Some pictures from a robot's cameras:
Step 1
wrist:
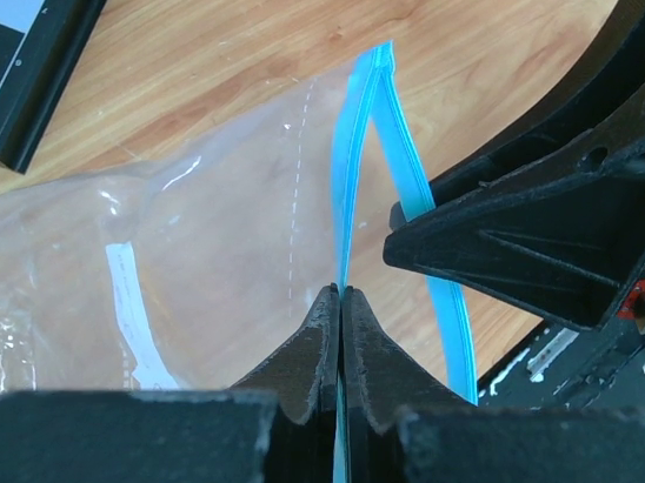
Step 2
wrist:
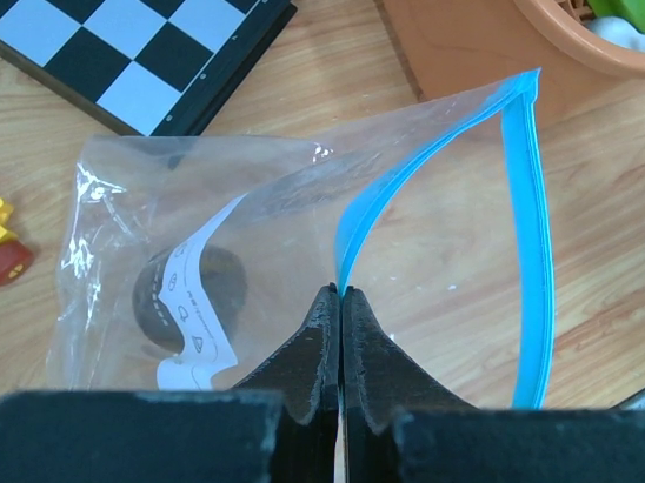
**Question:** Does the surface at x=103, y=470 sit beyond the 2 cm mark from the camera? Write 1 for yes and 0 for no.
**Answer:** 1

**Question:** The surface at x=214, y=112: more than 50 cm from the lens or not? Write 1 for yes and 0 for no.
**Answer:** 0

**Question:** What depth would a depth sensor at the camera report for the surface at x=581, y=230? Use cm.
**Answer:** 40.9

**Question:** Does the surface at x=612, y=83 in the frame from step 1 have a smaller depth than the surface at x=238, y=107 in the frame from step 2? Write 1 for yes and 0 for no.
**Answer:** 1

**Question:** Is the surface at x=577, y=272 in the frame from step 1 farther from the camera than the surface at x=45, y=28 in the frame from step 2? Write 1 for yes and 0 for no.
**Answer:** 0

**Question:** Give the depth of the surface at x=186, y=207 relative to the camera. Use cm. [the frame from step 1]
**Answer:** 33.3

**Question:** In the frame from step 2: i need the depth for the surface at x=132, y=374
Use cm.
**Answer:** 31.6

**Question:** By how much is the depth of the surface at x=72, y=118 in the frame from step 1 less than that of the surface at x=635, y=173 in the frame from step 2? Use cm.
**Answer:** 10.4

